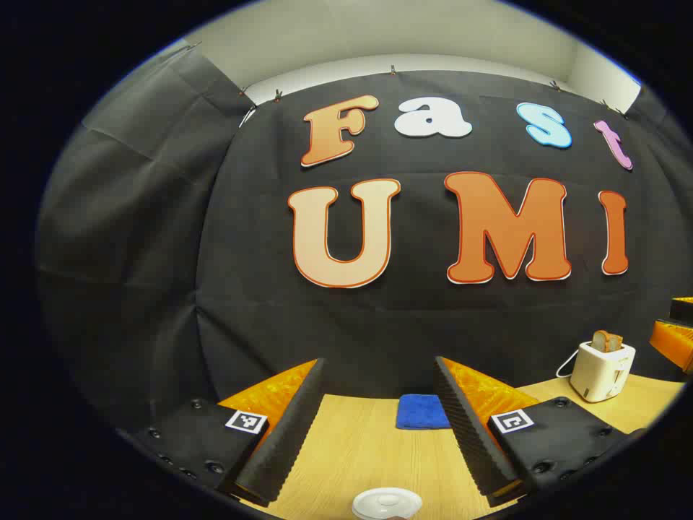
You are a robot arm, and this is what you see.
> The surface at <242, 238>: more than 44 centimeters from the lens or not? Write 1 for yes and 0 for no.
1
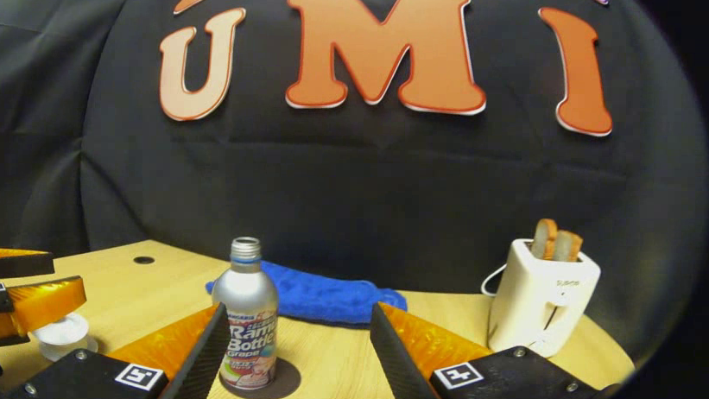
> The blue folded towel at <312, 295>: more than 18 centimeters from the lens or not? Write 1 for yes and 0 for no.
1
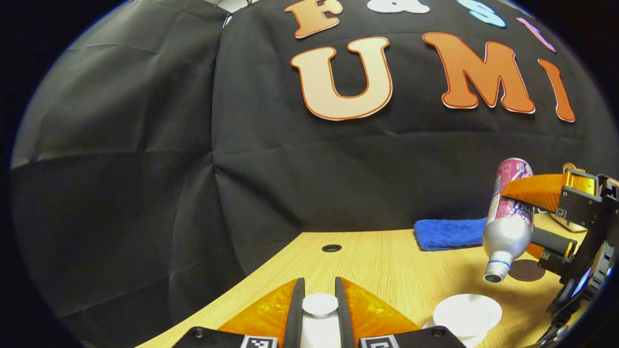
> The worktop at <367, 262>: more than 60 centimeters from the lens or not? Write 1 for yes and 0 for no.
0
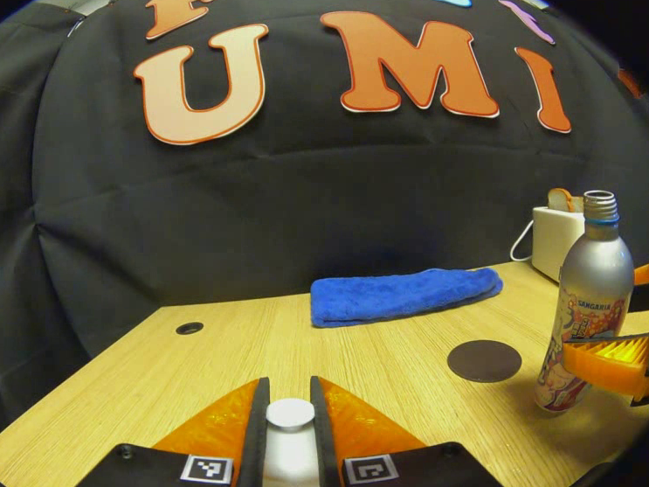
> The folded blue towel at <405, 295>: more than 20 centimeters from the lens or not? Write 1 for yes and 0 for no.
1
